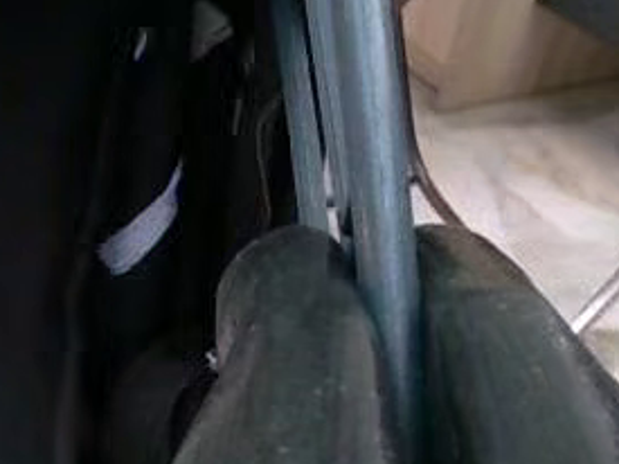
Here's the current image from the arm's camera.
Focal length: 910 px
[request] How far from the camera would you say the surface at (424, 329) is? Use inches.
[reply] 2.9
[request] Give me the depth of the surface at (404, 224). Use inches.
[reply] 3.0
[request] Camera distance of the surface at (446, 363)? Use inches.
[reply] 2.7
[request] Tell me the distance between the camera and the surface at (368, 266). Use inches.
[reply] 2.9
